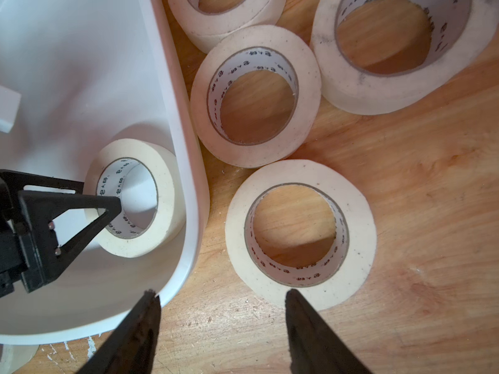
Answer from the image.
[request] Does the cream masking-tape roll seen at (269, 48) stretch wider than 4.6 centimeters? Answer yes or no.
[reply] yes
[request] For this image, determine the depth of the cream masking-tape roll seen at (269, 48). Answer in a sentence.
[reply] It's 18.1 centimeters away.
